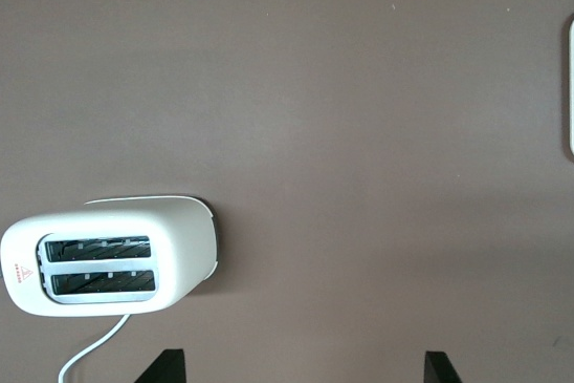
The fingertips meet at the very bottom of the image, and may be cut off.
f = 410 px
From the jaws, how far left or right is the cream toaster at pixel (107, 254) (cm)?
left by 27.2

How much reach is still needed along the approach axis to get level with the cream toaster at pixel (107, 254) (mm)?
345

